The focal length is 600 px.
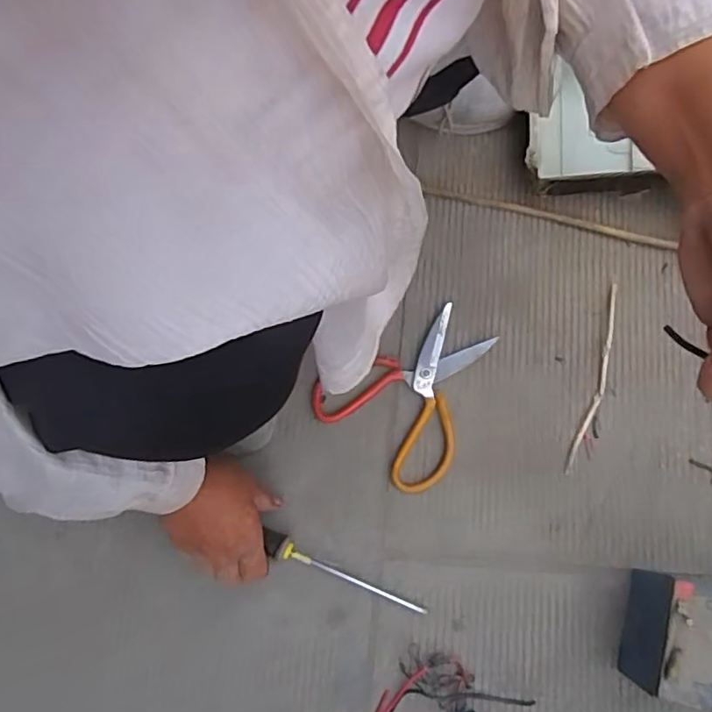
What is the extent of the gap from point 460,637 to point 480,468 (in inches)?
6.56

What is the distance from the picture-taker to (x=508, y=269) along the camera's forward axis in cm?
66.1

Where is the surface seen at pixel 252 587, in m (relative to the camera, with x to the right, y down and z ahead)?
(-0.100, 0.231, 0.586)

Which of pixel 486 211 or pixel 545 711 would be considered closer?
pixel 545 711

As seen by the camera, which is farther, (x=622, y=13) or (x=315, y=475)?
(x=315, y=475)

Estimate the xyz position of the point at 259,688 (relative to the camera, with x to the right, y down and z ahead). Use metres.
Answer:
(-0.092, 0.325, 0.568)

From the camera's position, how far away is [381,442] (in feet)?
2.032

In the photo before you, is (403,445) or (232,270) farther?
(403,445)

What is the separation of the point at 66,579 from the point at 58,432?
356mm

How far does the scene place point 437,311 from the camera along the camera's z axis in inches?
25.56

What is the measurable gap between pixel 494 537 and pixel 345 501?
0.515ft

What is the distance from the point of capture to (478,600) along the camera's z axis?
56.7cm

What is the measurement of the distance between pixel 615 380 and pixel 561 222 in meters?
0.190

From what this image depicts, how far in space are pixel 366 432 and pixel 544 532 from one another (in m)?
0.208

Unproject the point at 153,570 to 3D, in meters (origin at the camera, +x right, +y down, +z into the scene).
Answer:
(-0.194, 0.210, 0.583)

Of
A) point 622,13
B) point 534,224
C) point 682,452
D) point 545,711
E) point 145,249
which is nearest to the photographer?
point 145,249

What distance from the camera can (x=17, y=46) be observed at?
0.156 m

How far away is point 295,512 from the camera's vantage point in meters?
0.594

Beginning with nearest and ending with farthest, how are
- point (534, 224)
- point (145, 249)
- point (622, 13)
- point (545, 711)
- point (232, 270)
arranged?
point (145, 249), point (232, 270), point (622, 13), point (545, 711), point (534, 224)

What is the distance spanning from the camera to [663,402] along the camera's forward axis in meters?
0.598

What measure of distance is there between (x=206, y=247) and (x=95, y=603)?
0.505 meters

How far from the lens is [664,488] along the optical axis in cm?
57.6

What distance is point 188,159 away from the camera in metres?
0.191
